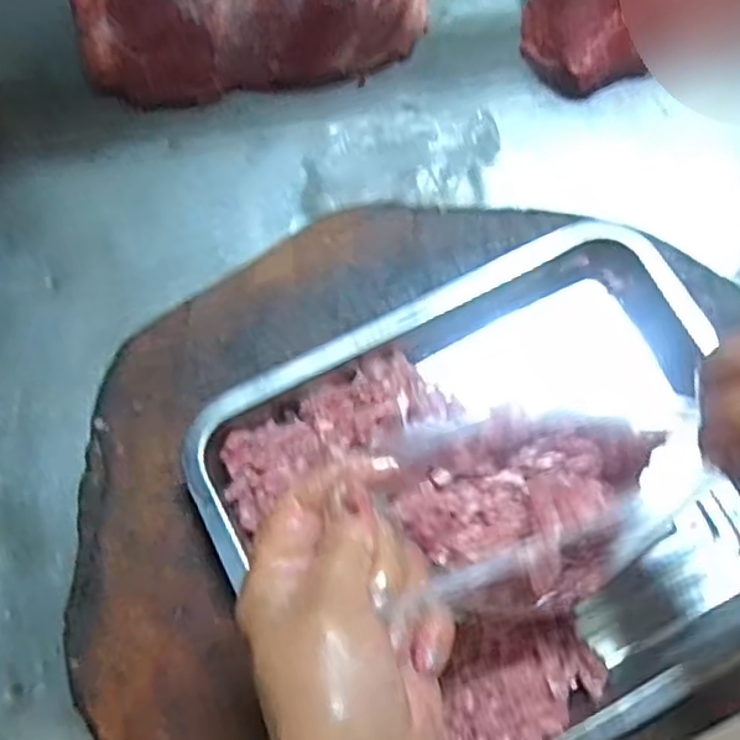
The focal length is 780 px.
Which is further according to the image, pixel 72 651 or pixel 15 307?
pixel 15 307

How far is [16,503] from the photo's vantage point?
1.912 feet

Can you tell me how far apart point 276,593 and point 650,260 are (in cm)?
30.8

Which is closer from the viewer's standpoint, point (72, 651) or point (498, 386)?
point (72, 651)

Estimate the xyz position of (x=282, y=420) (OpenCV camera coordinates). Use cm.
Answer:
(-5.1, 3.0, 47.1)

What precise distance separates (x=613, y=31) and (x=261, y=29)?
0.279m

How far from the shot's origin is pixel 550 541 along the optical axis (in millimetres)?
309

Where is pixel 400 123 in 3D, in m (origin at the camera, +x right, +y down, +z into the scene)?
(0.026, -0.201, 0.645)

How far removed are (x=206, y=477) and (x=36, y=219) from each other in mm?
323

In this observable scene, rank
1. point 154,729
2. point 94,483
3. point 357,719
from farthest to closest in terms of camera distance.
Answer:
1. point 94,483
2. point 154,729
3. point 357,719

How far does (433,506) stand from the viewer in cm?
33.5

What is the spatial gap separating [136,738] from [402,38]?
56.1 centimetres

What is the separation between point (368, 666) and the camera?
27.0 centimetres

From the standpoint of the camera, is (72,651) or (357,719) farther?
(72,651)

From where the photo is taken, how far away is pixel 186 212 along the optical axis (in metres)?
0.645

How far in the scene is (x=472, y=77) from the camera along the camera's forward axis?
2.192 feet

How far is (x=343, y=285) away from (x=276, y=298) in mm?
44

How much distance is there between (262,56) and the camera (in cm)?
65.1

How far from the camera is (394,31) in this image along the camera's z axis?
669 mm

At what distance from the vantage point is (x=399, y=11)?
666mm

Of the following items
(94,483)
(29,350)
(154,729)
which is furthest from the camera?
(29,350)

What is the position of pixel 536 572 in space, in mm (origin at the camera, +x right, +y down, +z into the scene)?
(68, 83, 312)

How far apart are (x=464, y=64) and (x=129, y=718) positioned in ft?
1.819
